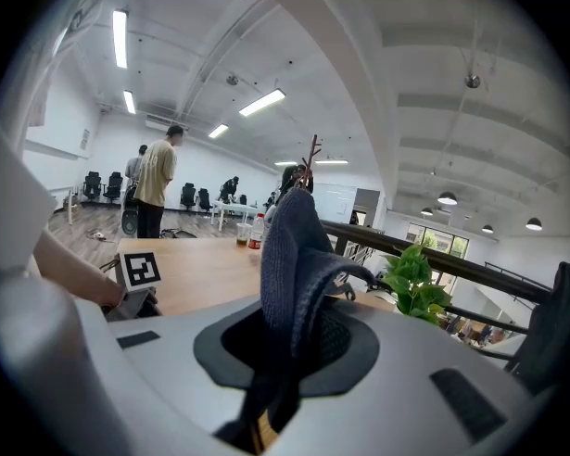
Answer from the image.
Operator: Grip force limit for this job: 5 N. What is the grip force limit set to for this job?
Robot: 5 N
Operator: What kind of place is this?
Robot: A large, white-walled office space
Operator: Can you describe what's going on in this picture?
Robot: A gripper holds up a dark blue knitted fabric item near a wooden table, with people standing in a bright open room behind it.
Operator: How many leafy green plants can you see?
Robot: There is one leafy green plant.
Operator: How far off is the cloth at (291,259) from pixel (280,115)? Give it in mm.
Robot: 4719mm
